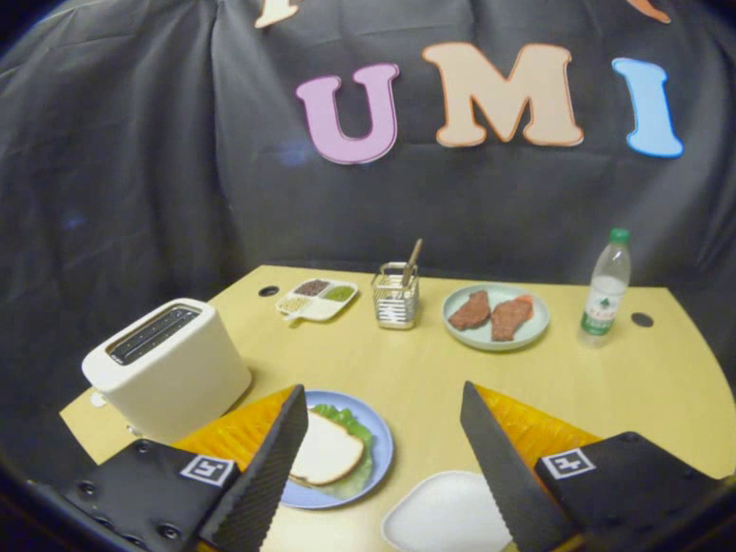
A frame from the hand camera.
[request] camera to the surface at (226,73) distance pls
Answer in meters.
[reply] 0.728 m
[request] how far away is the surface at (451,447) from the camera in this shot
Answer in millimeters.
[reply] 320 mm
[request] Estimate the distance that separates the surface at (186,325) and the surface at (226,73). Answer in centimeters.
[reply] 93.5 cm
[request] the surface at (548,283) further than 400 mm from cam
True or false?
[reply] true
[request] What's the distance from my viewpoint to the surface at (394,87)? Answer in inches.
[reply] 24.1 in
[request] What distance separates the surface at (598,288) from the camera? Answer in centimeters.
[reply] 38.0 cm
